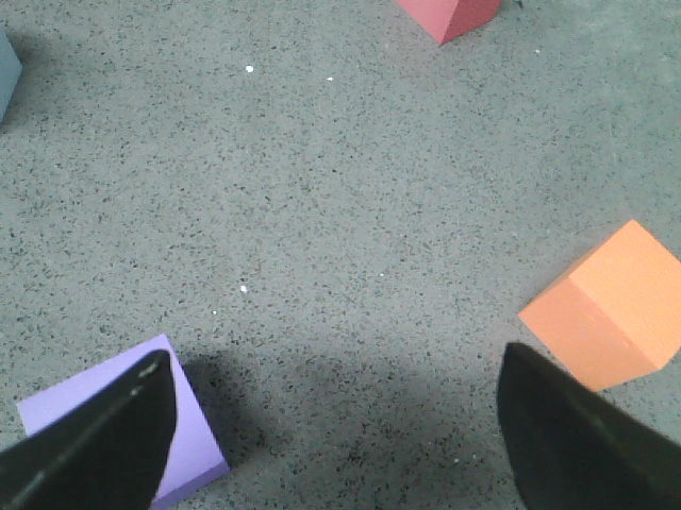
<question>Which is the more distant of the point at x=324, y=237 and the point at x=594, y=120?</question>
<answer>point at x=594, y=120</answer>
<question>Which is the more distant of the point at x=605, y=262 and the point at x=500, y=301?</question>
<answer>point at x=500, y=301</answer>
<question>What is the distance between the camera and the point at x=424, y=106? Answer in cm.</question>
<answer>38.6</answer>
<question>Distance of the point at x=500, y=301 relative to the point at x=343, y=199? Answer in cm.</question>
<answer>11.8</answer>
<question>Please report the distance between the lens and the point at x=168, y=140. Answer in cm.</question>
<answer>34.0</answer>
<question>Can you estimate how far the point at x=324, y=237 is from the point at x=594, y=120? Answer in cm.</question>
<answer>23.8</answer>
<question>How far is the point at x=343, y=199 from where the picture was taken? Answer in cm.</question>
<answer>34.0</answer>
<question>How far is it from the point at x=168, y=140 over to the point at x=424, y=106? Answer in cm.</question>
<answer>18.2</answer>
